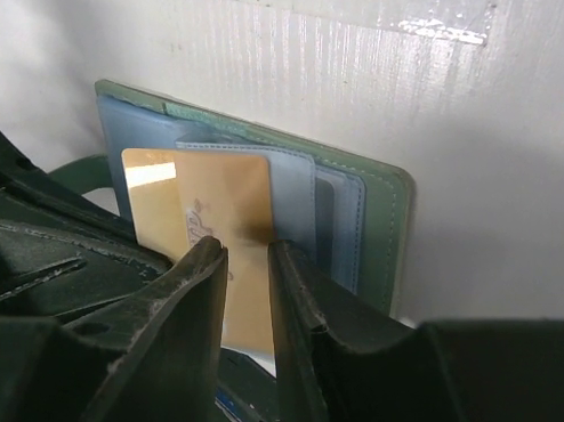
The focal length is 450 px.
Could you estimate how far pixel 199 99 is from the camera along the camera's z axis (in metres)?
0.16

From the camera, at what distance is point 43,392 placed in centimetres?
3.0

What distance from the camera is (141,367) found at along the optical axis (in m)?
0.04

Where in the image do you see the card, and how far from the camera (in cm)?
(202,194), 15.7 cm

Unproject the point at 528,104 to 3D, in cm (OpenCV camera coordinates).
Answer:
(4.8, -2.1, 9.0)

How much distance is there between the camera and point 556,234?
98mm

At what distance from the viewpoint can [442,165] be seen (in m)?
0.11

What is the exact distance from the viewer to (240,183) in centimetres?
14.8

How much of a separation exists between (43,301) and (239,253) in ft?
0.28

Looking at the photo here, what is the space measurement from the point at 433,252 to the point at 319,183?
3.7cm

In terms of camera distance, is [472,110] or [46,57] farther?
[46,57]

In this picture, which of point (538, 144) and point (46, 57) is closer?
point (538, 144)

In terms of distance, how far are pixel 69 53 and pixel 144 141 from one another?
7.3cm

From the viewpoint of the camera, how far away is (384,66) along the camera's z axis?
0.11m

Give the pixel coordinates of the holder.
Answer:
[351, 217]

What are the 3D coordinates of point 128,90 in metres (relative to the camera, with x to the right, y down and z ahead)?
(-0.065, -0.051, 0.185)

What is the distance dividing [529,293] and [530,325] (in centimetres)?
8.4

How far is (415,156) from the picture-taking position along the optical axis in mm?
112

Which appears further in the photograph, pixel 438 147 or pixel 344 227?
pixel 344 227
